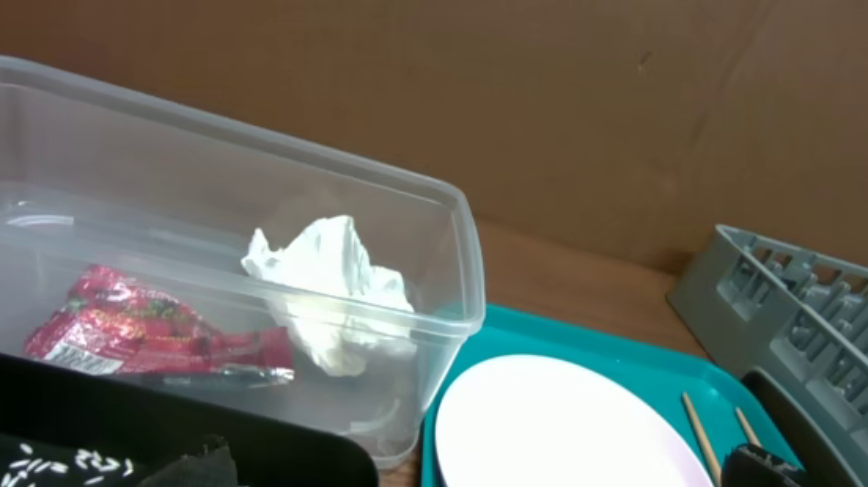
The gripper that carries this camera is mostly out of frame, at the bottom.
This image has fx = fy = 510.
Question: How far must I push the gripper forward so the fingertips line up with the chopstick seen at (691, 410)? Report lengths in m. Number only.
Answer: 0.266

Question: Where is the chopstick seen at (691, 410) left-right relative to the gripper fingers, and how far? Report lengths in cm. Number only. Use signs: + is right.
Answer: 17.6

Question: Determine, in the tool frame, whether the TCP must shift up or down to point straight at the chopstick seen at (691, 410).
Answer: down

